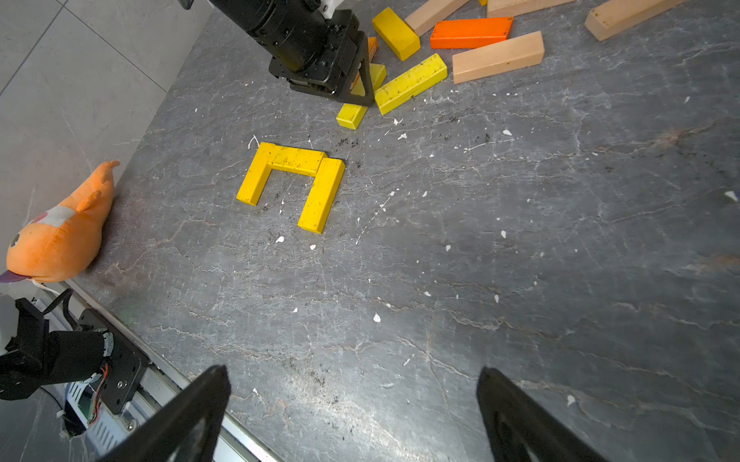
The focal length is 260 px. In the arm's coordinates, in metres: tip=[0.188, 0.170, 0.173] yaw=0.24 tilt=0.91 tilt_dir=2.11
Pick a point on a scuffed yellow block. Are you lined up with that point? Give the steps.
Scuffed yellow block: at (352, 114)
Going straight down, the gripper lands at: (422, 360)
Error right in the image ~ -0.063 m
Error up in the image ~ 0.275 m
Image right, in the arm's axes = (cos(yaw), sin(yaw)) = (cos(0.24), sin(0.24)) = (0.971, 0.238)
Image up, in the arm's axes = (-sin(yaw), cos(yaw)) = (-0.238, 0.971)
Move = error right * image right + error up * image up = -0.063 * (0.971, 0.238) + 0.275 * (-0.238, 0.971) = (-0.127, 0.252) m
Goal = tip + move = (0.188, 0.170) + (-0.127, 0.252) = (0.061, 0.422) m
Length of the move = sqrt((-0.127)**2 + 0.252**2) = 0.282 m
Lined up (within 0.02 m)? 0.282 >= 0.02, so no
